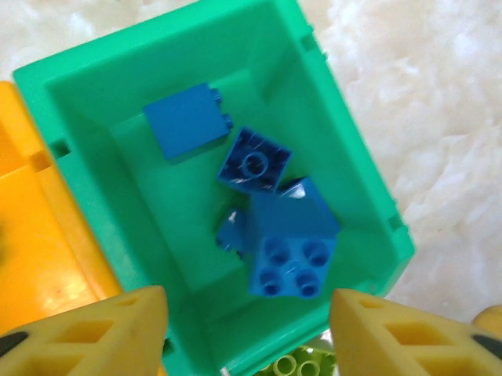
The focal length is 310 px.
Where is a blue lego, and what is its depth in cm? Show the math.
Pixel: (187, 121)
Edges: (154, 135), (218, 106)
Span in the image = √((218 - 154)² + (135 - 106)²) = 70 px
Physical span ≈ 3.8 cm
Depth = focal length · physical span / span in the image = 310 · 3.8 / 70 = 16.8 cm
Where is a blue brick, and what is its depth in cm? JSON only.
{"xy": [290, 238], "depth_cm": 13.2}
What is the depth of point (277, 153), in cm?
16.8
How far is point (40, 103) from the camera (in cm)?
11.8
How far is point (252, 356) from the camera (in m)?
0.162
